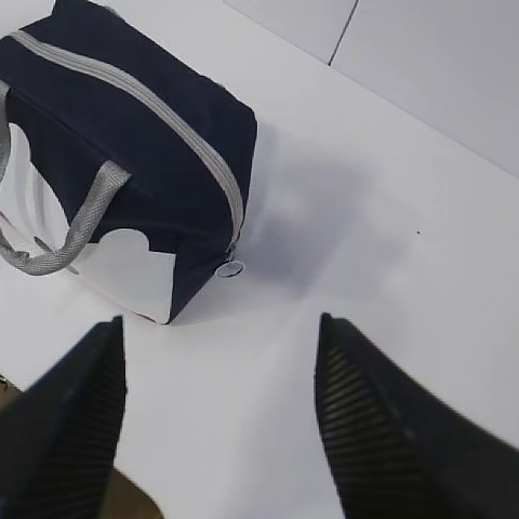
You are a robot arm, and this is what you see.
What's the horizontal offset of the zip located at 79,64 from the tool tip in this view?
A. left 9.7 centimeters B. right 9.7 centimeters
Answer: A
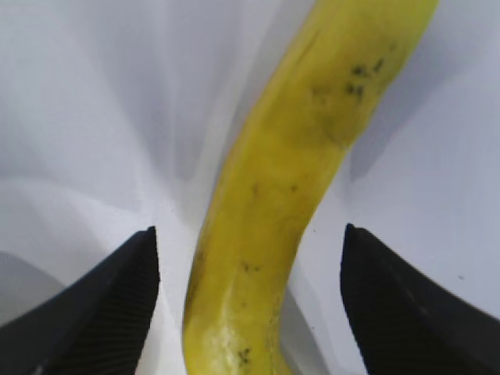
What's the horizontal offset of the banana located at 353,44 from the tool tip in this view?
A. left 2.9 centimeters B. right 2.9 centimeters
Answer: B
